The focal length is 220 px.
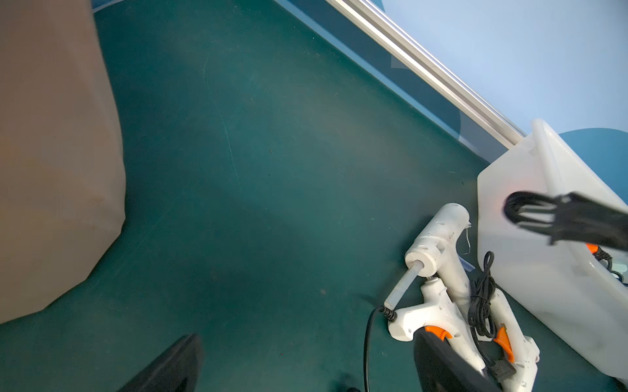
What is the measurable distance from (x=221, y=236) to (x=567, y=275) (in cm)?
40.6

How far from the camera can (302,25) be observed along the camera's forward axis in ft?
1.287

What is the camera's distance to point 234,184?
0.221m

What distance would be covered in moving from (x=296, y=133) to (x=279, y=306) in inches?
7.62

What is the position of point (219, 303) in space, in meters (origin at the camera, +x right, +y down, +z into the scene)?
(-0.073, 0.073, 0.177)

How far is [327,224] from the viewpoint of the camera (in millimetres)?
250

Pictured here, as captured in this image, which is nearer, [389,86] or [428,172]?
[428,172]

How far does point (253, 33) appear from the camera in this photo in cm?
32.5

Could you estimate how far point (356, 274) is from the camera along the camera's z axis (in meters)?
0.240

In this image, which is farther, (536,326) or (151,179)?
(536,326)

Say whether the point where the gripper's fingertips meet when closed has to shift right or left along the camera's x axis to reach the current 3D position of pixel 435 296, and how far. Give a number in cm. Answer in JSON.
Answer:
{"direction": "right", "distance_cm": 14.1}

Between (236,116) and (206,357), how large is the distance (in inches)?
8.75

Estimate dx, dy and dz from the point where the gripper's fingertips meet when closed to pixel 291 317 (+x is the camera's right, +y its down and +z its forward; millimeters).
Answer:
(-17, 42, 101)

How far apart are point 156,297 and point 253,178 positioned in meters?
0.126

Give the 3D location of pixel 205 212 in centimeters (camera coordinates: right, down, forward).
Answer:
(-9.5, 0.5, 19.9)

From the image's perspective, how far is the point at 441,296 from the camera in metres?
0.249

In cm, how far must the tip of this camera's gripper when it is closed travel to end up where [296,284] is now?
11.6

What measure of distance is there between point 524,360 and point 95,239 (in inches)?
18.06

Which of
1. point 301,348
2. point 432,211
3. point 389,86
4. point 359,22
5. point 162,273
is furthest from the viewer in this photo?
point 389,86

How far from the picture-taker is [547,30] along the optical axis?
0.355 metres

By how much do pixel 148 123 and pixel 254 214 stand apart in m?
0.128

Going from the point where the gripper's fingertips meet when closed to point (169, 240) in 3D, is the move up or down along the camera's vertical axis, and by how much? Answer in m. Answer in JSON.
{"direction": "up", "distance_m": 0.025}

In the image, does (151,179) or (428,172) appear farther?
(428,172)

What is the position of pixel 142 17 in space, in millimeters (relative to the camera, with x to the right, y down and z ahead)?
(-194, -205, 253)

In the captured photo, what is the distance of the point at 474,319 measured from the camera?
0.254 metres

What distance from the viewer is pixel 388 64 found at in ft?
1.414

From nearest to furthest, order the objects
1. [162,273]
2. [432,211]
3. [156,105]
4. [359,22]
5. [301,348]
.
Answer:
[162,273] < [301,348] < [156,105] < [432,211] < [359,22]
